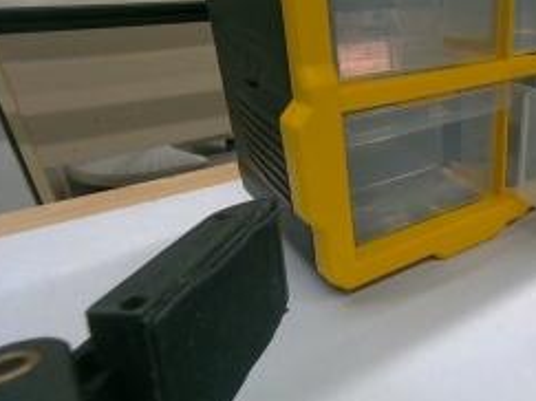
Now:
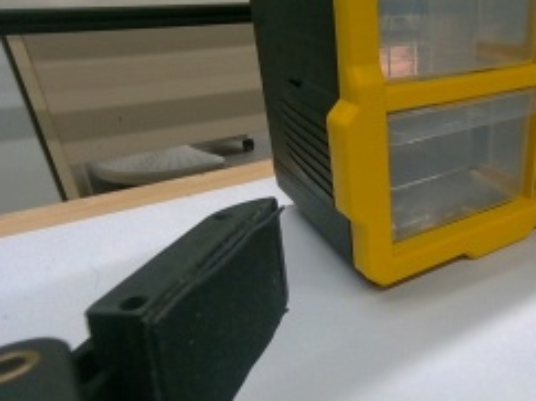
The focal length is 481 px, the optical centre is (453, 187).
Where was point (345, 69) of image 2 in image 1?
[296, 69]
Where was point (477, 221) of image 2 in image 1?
[446, 221]
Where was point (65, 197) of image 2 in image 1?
[40, 201]
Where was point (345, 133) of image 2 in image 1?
[298, 135]
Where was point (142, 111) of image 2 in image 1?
[118, 112]
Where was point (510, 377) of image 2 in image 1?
[474, 382]
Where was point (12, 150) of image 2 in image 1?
out of view
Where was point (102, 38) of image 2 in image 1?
[74, 38]
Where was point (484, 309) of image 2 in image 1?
[451, 311]
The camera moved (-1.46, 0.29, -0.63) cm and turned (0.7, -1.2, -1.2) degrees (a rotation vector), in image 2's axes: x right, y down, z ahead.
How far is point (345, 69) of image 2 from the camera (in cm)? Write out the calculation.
In image 1: (296, 69)
Lens distortion: small
With the camera's turn undone = (296, 69) rotated by (-0.7, 1.2, 1.2) degrees = (310, 73)
Disparity in x = 310 − 345 = -35 px
Pixels from centre = 310 − 453 = -143 px
Depth = (focal length × move right − pixels from centre × move ahead) / disparity = (481 × (-1.46) − (-143) × (-0.63)) / (-35) = (-702.26 − 90.09) / (-35) = -792.35 / (-35) = 22.6 cm
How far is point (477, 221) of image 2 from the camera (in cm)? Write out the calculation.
In image 1: (446, 221)
Lens distortion: small
With the camera's turn undone = (446, 221) rotated by (-0.7, 1.2, 1.2) degrees = (455, 227)
Disparity in x = 455 − 477 = -22 px
Pixels from centre = 455 − 453 = 2 px
Depth = (focal length × move right − pixels from centre × move ahead) / disparity = (481 × (-1.46) − 2 × (-0.63)) / (-22) = (-702.26 − (-1.26)) / (-22) = -701 / (-22) = 31.9 cm
